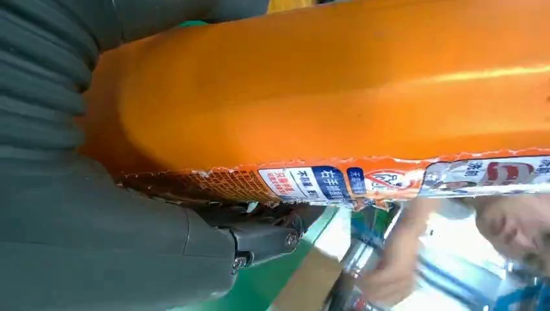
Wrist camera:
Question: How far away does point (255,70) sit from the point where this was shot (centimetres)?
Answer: 10.2 cm, roughly.

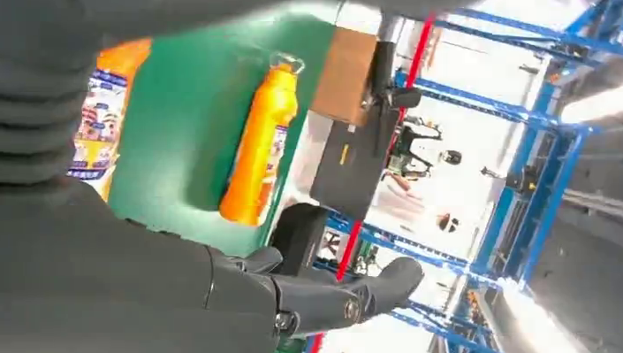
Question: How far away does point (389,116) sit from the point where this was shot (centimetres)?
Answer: 112.2 cm, roughly.

